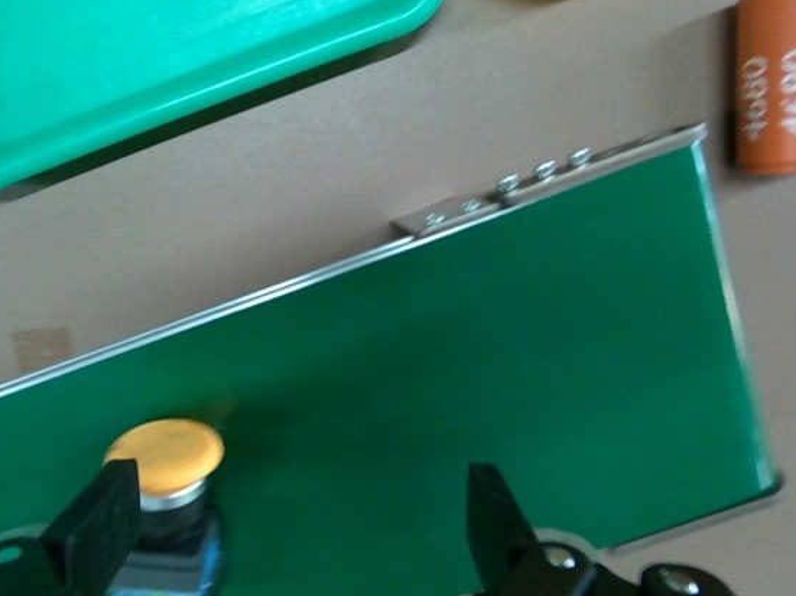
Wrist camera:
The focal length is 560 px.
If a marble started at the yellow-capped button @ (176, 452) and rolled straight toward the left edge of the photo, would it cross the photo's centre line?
no
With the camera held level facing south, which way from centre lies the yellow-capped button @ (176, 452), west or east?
east
